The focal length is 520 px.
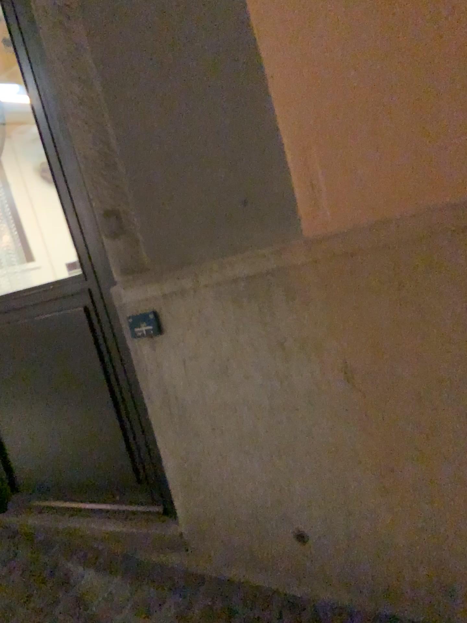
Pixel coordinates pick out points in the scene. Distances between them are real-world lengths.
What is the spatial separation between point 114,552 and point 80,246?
3.48ft

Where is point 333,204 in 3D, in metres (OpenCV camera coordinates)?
(0.23, -0.23, 1.21)

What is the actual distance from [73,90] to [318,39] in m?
0.74

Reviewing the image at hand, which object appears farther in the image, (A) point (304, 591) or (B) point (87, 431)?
(B) point (87, 431)

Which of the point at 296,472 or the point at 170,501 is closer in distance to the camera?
the point at 296,472

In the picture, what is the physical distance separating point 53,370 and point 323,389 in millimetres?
1038

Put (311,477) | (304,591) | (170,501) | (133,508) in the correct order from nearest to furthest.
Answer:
(311,477) < (304,591) < (170,501) < (133,508)

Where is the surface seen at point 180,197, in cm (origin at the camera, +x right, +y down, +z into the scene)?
(-14, -29, 141)

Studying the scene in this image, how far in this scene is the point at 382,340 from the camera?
1.22m

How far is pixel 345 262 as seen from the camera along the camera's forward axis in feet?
3.98

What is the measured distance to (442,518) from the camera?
1248 mm

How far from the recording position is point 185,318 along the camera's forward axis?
1.47 m

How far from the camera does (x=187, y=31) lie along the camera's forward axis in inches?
50.4

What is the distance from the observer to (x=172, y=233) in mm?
1447

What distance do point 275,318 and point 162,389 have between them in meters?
0.46

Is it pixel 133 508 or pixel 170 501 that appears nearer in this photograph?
pixel 170 501

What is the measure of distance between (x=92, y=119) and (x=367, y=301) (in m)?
0.93

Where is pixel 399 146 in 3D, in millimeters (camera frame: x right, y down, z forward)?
(355, -338, 1112)

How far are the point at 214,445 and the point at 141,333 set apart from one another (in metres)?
0.39

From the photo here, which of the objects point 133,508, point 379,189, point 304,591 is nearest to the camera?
point 379,189

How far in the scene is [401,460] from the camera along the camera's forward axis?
4.14 ft

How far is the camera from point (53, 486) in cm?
203

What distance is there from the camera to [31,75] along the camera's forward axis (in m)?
1.59
